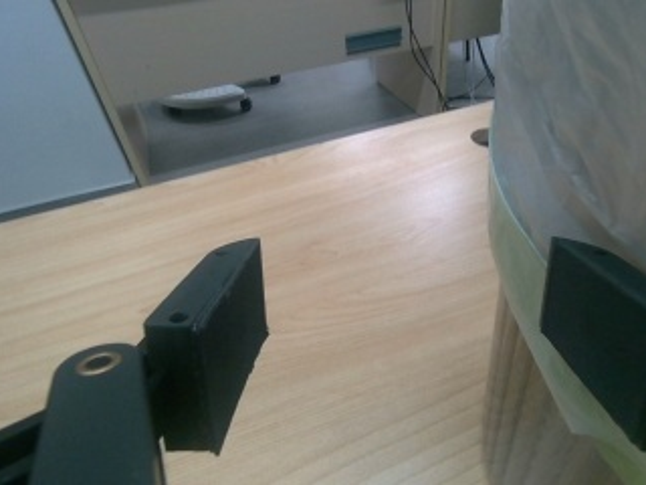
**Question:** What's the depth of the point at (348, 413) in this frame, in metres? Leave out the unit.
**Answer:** 0.256

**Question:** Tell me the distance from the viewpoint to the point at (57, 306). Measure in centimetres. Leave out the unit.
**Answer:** 34.7

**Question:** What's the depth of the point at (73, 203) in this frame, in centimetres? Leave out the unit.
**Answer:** 147.8

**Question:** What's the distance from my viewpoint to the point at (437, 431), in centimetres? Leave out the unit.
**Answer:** 24.2

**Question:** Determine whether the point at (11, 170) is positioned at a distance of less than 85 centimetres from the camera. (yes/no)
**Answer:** no

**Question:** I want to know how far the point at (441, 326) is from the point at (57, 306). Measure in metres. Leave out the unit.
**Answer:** 0.287

